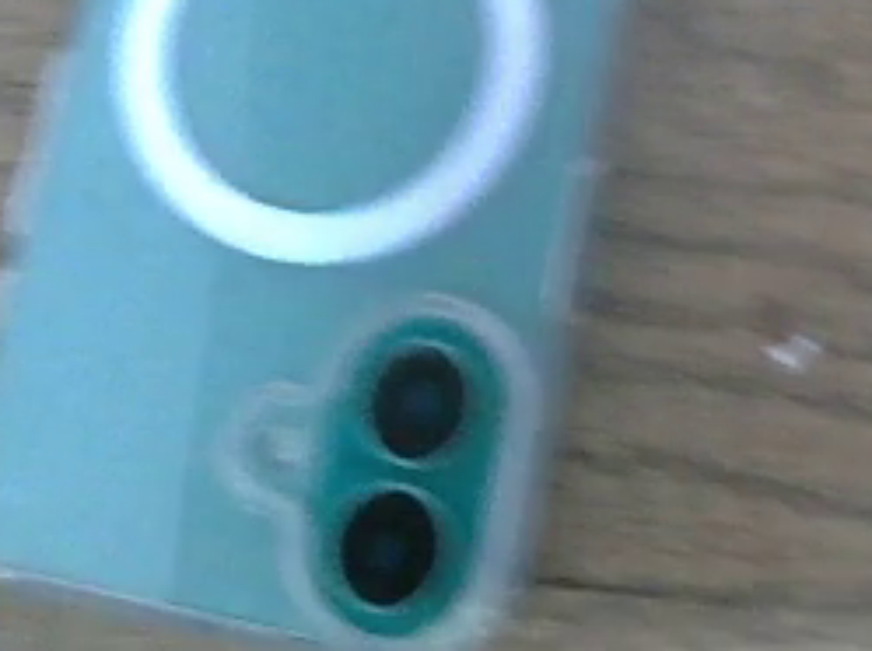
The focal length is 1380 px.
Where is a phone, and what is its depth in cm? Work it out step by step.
Pixel: (299, 204)
Edge pixels: (65, 49), (596, 144)
Apparent size = √((596 − 65)² + (144 − 49)²) = 539 px
Real size ≈ 7.3 cm
Distance = focal length × real size / apparent size = 1380 × 7.3 / 539 = 18.7 cm
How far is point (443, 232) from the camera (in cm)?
17.5
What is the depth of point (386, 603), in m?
0.166
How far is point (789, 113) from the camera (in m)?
0.184
